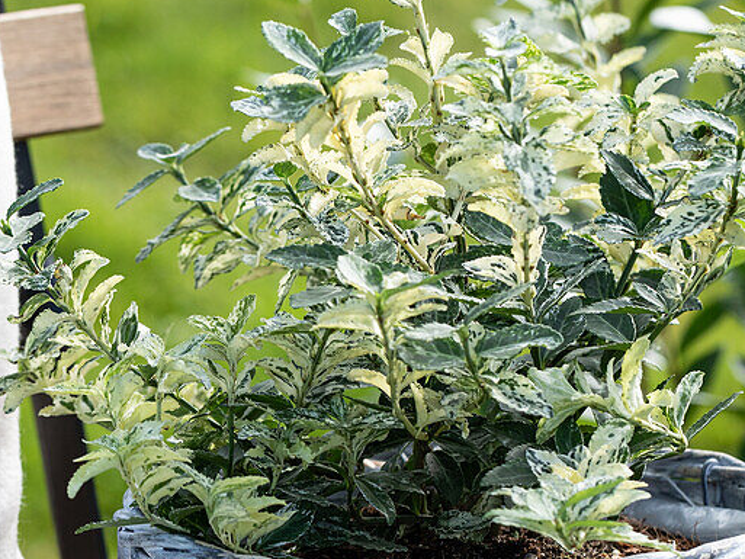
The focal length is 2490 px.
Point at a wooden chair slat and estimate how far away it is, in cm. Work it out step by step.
Position in the image: (50, 71)
Edge pixels: (37, 7), (61, 134)
Span in pixels = √((61 − 37)² + (134 − 7)²) = 129 px
Physical span ≈ 5.1 cm
Distance = focal length × physical span / span in pixels = 2490 × 5.1 / 129 = 98.4 cm
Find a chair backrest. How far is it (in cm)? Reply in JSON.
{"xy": [34, 113], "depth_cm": 98.2}
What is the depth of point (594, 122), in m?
0.740
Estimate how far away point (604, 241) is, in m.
0.715
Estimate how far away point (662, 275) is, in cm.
72.6
